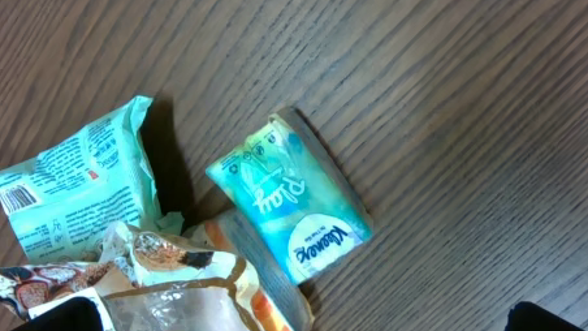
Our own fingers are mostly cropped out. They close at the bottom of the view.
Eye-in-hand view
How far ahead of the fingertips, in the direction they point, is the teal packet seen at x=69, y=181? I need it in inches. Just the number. 5.1
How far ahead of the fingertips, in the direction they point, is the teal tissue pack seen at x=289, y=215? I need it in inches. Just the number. 4.0
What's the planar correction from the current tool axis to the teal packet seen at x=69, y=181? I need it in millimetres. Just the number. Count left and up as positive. [129, -31]
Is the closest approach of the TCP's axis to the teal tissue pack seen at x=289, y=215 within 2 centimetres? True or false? false
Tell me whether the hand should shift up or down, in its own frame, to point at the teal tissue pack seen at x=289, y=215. down
